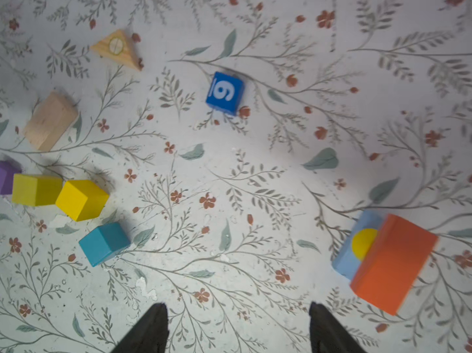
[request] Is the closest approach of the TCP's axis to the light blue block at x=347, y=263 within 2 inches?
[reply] no
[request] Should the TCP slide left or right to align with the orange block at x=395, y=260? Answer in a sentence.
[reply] To line up with the orange block at x=395, y=260, the gripper must shift right.
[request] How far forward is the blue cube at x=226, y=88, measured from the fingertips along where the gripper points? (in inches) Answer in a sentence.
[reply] The gripper's remaining advance to be level with the blue cube at x=226, y=88 is 6.7 inches.
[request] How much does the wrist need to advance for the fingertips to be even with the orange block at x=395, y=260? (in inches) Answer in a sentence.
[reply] Looking down the gripper's axis, the fingertips are behind the orange block at x=395, y=260 by 2.0 inches.
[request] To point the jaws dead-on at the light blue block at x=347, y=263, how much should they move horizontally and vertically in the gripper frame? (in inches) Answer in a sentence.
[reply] It's 3.9 inches to the right and 2.2 inches down in the gripper's frame.
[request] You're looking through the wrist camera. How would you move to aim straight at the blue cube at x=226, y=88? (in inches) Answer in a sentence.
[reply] Before approaching the blue cube at x=226, y=88, the arm must first move 0.3 inches to the left and 3.0 inches up.
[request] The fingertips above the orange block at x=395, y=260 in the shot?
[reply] No.
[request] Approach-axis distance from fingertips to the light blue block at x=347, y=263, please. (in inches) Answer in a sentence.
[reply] To be level with the light blue block at x=347, y=263, the gripper must still advance 3.5 inches.
